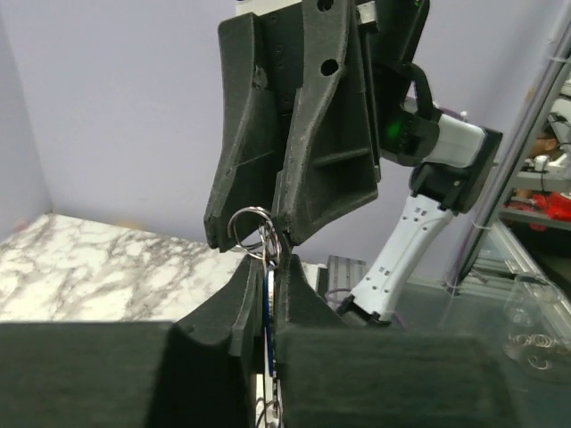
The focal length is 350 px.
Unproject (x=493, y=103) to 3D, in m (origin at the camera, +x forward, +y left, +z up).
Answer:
(0.651, -0.386, 0.215)

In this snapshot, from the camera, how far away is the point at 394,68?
252mm

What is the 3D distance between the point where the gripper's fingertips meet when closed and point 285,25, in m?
0.120

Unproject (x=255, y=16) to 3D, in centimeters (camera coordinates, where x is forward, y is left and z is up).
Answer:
(17.5, 1.7, 10.2)

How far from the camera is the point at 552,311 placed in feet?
2.671

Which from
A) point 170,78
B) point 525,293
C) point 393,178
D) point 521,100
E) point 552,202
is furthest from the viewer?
point 552,202

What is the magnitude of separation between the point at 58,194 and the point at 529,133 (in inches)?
42.54

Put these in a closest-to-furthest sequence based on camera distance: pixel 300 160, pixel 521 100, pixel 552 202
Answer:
pixel 300 160 → pixel 521 100 → pixel 552 202

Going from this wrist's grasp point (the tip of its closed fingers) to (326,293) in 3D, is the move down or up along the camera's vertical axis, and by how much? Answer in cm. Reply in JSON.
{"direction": "down", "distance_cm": 14.7}

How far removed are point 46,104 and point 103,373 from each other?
95.0 centimetres

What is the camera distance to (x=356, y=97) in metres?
0.167

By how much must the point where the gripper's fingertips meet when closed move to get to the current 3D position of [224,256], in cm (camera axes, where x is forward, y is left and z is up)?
(69.1, 14.7, -7.2)

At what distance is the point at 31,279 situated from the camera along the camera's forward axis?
0.696m

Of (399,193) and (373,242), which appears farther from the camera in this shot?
(373,242)

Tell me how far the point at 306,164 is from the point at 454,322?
755 mm

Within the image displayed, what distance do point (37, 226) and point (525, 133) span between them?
1087 millimetres

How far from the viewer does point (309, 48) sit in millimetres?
157

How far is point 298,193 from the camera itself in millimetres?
123

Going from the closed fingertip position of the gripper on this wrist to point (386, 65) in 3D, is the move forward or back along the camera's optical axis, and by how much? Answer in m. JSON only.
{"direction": "forward", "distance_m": 0.097}

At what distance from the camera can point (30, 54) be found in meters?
0.723

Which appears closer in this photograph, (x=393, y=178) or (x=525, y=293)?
(x=393, y=178)

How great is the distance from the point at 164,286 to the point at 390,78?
624 millimetres

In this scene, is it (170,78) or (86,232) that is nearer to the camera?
(170,78)

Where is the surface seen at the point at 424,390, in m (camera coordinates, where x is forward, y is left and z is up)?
(0.030, -0.012, -0.015)

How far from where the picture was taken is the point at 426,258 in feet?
2.736

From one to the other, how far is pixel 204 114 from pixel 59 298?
0.464m

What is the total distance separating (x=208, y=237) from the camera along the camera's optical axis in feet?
0.427
